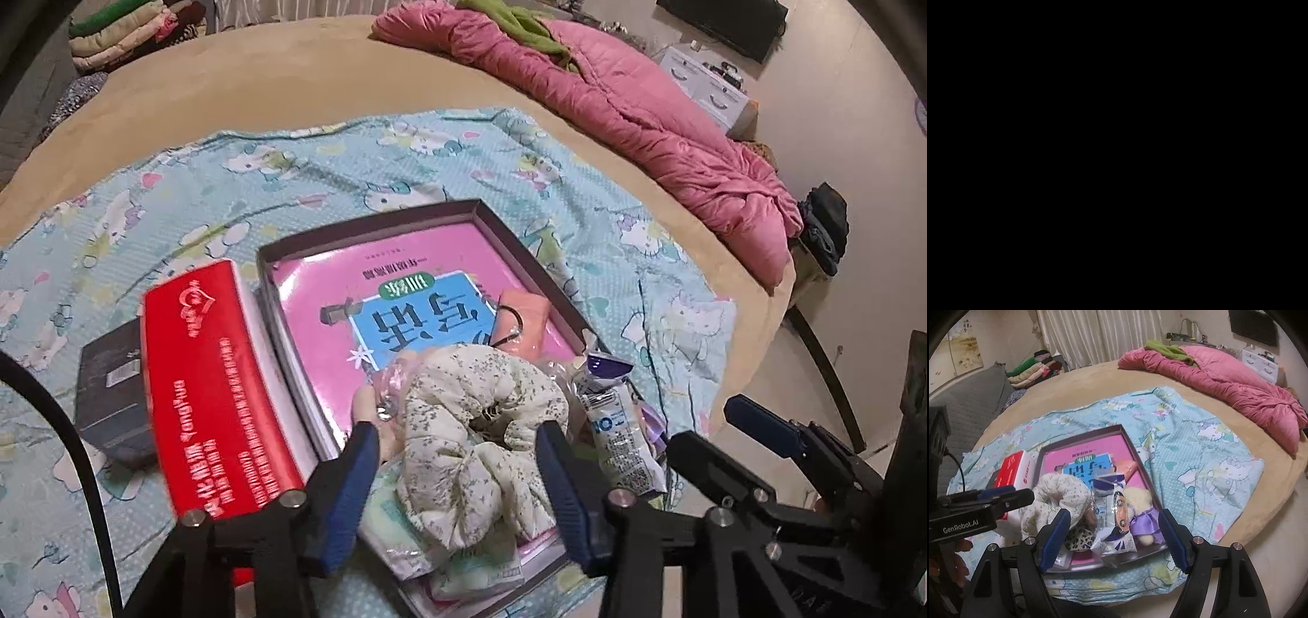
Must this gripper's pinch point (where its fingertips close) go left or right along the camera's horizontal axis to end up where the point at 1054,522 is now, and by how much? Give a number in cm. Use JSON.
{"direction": "left", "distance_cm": 4.5}

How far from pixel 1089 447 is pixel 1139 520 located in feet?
0.788

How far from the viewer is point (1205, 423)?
0.346 m

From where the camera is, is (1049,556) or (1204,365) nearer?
(1049,556)

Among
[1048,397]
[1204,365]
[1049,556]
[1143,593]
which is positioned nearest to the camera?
[1049,556]

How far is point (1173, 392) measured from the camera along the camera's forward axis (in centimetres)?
51.4

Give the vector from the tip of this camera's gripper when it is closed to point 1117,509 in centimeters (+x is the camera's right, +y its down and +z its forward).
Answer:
(0.1, 0.6, 3.5)

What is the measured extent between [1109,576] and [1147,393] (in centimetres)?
63.1

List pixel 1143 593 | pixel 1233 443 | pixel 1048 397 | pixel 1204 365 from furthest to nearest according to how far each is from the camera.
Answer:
1. pixel 1048 397
2. pixel 1204 365
3. pixel 1233 443
4. pixel 1143 593

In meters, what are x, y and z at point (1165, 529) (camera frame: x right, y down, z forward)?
(0.036, 0.042, 0.096)

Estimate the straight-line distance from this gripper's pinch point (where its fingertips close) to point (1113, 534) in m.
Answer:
0.036

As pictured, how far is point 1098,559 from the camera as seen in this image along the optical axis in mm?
195

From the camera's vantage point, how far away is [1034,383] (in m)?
1.415

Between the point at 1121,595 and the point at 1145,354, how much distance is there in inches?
44.70

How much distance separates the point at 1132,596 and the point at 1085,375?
4.416 feet

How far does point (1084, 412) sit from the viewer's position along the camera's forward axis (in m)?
0.521

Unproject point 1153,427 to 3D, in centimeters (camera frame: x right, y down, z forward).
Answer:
(9.6, -11.2, 34.9)

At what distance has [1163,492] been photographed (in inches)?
9.75

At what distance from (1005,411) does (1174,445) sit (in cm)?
134.0

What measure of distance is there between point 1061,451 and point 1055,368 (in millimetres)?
2188

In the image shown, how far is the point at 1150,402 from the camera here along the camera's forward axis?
19.32 inches

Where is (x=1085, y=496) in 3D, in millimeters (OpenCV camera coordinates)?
(-40, 31, 189)

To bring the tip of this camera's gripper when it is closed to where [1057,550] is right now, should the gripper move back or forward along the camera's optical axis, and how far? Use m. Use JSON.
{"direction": "back", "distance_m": 0.047}

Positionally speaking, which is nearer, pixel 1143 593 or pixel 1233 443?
pixel 1143 593

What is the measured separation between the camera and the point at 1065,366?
196.1cm

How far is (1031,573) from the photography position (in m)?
0.049
